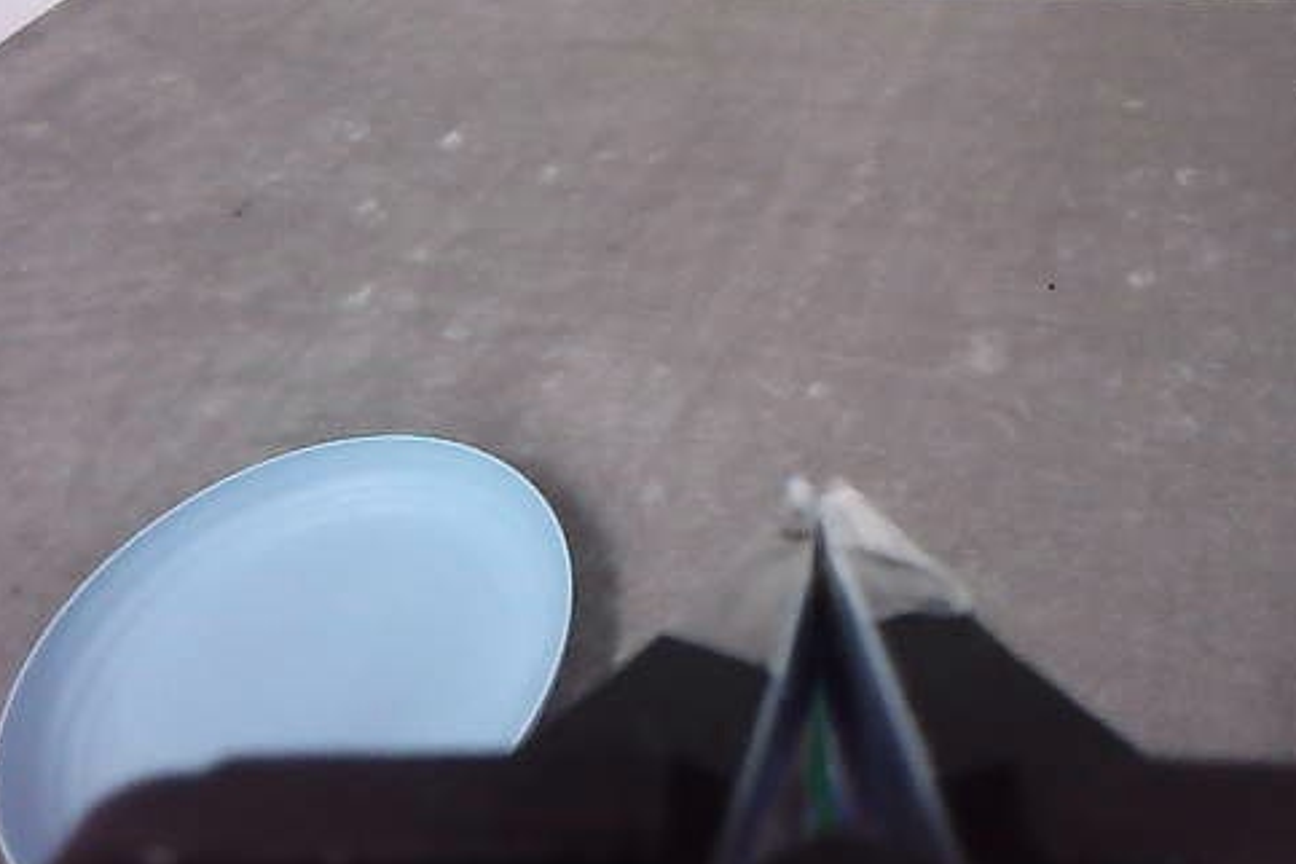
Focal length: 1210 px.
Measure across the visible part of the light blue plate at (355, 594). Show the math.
Physical size: about 20.3 cm
Opposite edges: (4, 712), (567, 553)
Size in pixels = sqrt((567 - 4)^2 + (712 - 553)^2) = 585 px
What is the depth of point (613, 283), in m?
0.607
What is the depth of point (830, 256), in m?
0.604
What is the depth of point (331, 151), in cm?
73.5
